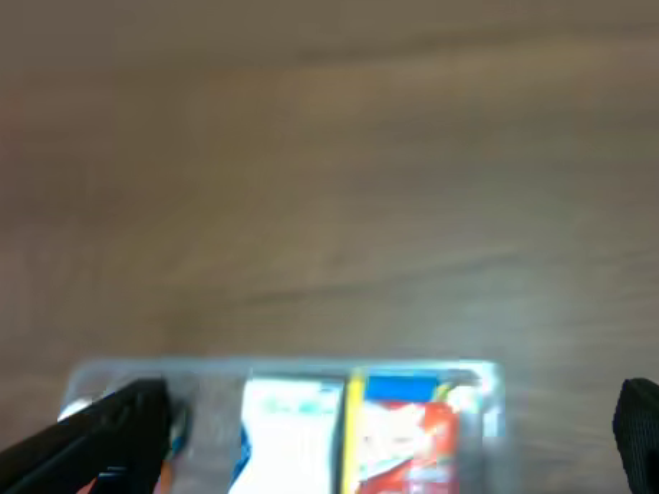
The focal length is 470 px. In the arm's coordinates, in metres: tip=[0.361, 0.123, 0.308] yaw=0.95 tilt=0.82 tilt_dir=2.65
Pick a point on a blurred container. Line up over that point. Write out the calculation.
Blurred container: at (490, 394)
Going straight down, the gripper lands at: (437, 417)
Offset right in the image ≈ 0.042 m
Offset up in the image ≈ 0.019 m
Image right, in the arm's axes = (cos(yaw), sin(yaw)) = (cos(0.95), sin(0.95)) = (0.582, 0.813)
Image up, in the arm's axes = (-sin(yaw), cos(yaw)) = (-0.813, 0.582)
Move = offset right × image right + offset up × image up = 0.042 × (0.582, 0.813) + 0.019 × (-0.813, 0.582) = (0.009, 0.045) m
New position = tip + move = (0.361, 0.123) + (0.009, 0.045) = (0.370, 0.168) m
Distance to move = √(0.009² + 0.045²) = 0.046 m
Lined up before moving (within 0.02 m)? 0.046 ≥ 0.02, so no
